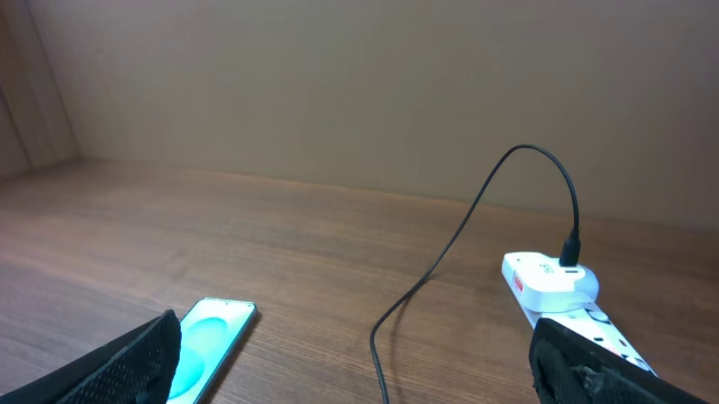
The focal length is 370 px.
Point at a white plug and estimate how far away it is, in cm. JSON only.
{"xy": [553, 287], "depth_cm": 31.8}
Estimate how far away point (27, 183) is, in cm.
75.2
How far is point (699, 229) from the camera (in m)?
0.512
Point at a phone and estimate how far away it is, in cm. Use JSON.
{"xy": [216, 321], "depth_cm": 35.6}
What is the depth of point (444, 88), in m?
0.562
